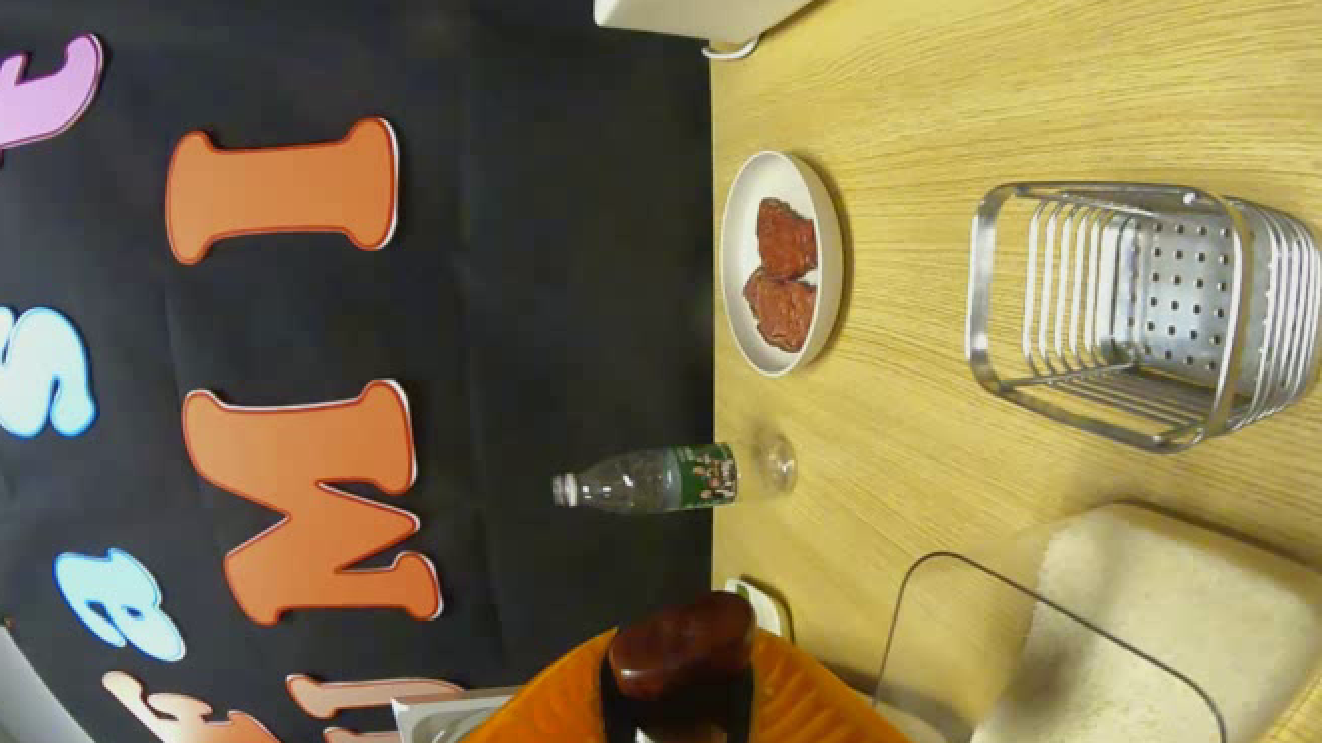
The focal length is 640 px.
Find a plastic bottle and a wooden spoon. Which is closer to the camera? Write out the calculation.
Plastic bottle: at (653, 482), depth ≈ 53.4 cm
Wooden spoon: at (682, 641), depth ≈ 11.3 cm
Comparison: 11.3 < 53.4
Answer: wooden spoon
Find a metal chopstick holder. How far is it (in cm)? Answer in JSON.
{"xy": [1148, 312], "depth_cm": 21.8}
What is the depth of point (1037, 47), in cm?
25.2
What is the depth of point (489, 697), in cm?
43.8
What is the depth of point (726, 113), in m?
0.660
